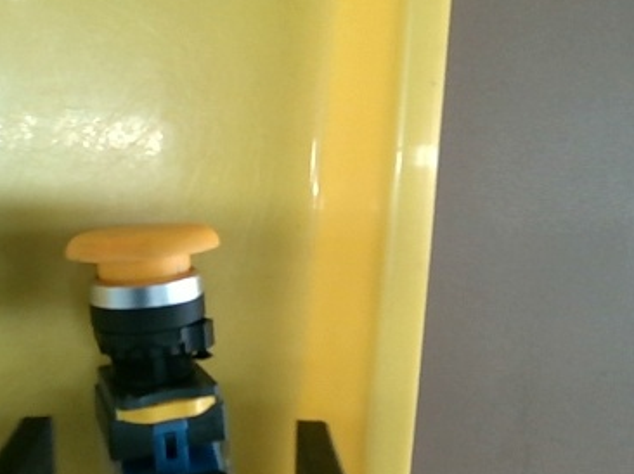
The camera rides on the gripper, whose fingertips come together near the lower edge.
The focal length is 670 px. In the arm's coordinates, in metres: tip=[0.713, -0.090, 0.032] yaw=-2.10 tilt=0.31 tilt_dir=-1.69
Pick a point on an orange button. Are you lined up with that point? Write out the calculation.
Orange button: at (153, 381)
Going straight down, the gripper lands at: (178, 456)
Error right in the picture ≈ -0.006 m
Error up in the picture ≈ 0.018 m
Picture right, in the arm's axes = (cos(yaw), sin(yaw)) = (cos(-2.10), sin(-2.10)) = (-0.505, -0.863)
Picture up, in the arm's axes = (-sin(yaw), cos(yaw)) = (0.863, -0.505)
Move = error right * picture right + error up * picture up = -0.006 * (-0.505, -0.863) + 0.018 * (0.863, -0.505) = (0.019, -0.004) m
Goal = tip + move = (0.713, -0.090) + (0.019, -0.004) = (0.732, -0.094) m
Distance to move = sqrt(0.019^2 + (-0.004)^2) = 0.019 m
Lined up (within 0.02 m)? 0.019 < 0.02, so yes
